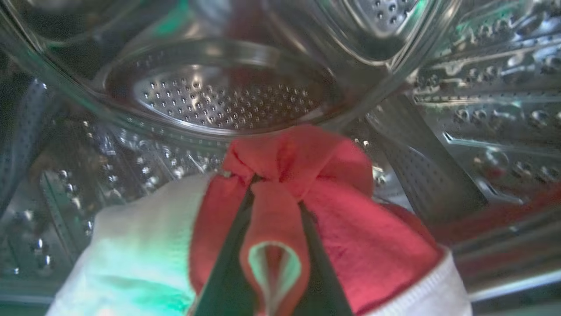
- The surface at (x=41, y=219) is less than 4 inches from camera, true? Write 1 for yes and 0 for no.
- 0
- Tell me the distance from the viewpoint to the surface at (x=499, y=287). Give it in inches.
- The scene depth at the surface at (x=499, y=287) is 3.9 inches.
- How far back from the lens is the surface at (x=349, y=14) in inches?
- The scene depth at the surface at (x=349, y=14) is 9.8 inches.
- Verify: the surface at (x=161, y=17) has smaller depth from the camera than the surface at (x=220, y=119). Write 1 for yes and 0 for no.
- 1
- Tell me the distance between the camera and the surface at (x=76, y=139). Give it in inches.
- The estimated depth of the surface at (x=76, y=139) from the camera is 9.6 inches.
